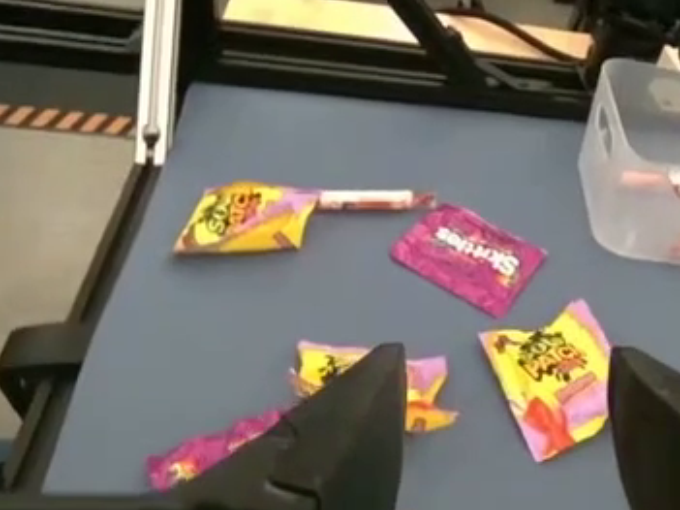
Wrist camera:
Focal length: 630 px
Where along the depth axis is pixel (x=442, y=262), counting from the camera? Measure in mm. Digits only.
389
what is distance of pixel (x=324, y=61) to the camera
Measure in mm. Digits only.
536
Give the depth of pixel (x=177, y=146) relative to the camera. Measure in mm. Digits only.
458
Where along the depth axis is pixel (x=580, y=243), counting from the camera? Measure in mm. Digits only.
413
